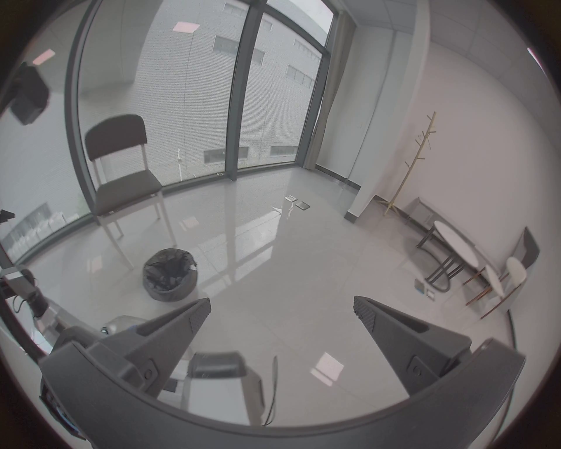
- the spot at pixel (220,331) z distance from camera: 60.0 cm
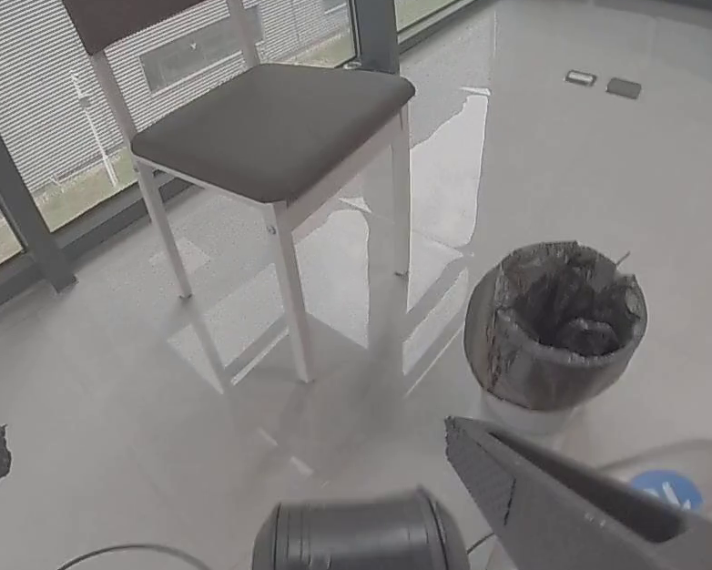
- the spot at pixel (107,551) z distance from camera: 65.2 cm
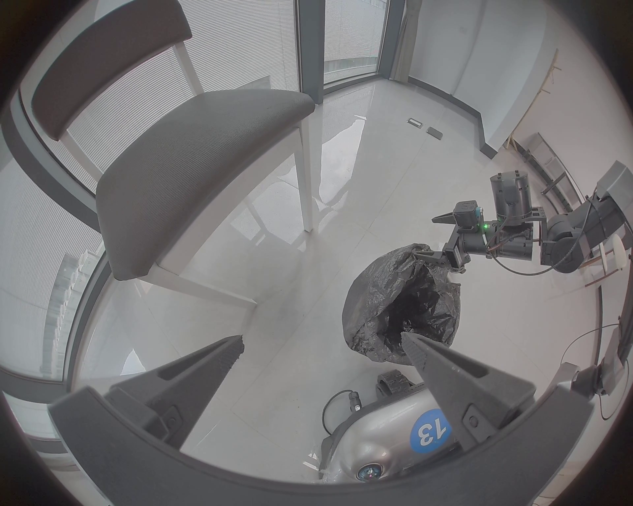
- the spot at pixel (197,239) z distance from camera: 20.5 cm
